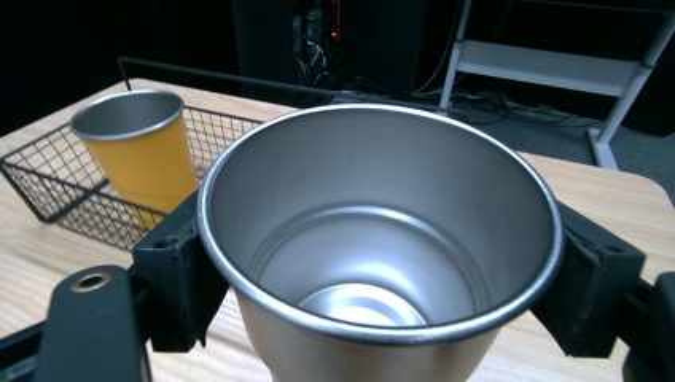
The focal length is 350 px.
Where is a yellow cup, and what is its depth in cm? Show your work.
Position in the image: (158, 177)
Endpoints: (106, 174), (182, 118)
Size in the image = sqrt((182 - 106)^2 + (174 - 118)^2) = 94 px
True size ≈ 7.6 cm
Depth = focal length * true size / size in the image = 350 * 7.6 / 94 = 28.3 cm
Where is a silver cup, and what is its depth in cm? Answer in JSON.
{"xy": [381, 226], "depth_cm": 12.1}
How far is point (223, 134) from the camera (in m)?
0.469
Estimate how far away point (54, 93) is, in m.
1.007
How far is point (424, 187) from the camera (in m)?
0.108
